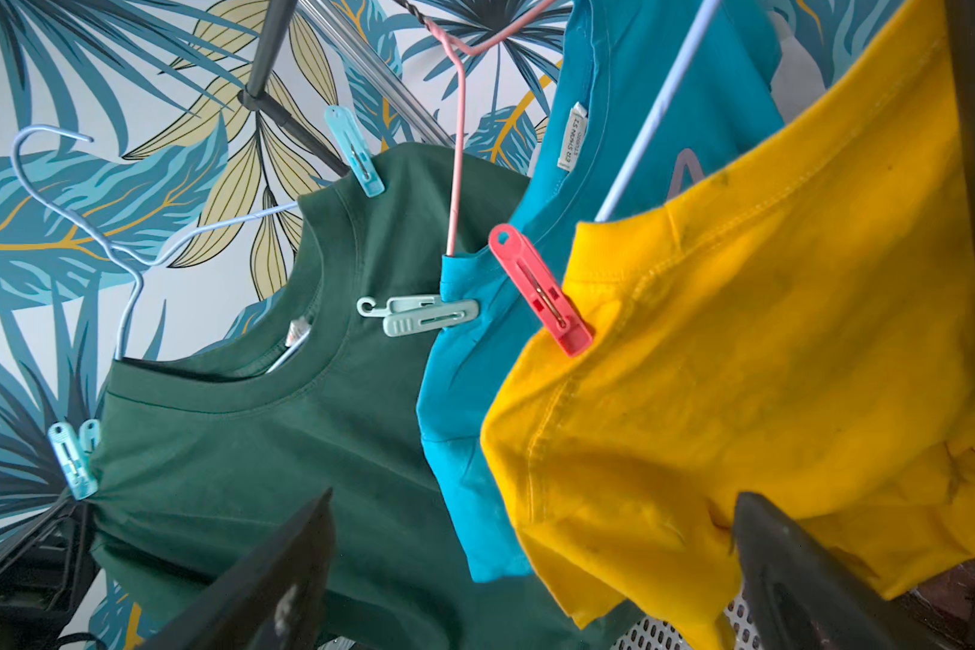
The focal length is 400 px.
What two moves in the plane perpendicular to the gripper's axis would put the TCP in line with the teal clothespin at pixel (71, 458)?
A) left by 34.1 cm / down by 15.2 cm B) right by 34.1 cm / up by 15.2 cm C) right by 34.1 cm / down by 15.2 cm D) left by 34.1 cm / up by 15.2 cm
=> A)
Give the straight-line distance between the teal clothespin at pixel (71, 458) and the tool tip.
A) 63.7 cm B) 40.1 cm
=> B)
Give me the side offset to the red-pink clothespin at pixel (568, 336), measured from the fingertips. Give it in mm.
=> Right by 14 mm.
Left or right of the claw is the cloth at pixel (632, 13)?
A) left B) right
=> B)
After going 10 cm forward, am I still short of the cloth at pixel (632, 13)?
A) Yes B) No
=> A)
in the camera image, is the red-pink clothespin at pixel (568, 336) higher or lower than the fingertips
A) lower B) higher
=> B)
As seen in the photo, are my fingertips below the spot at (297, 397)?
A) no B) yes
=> B)
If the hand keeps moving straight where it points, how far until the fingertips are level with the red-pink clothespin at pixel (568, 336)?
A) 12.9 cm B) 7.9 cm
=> B)
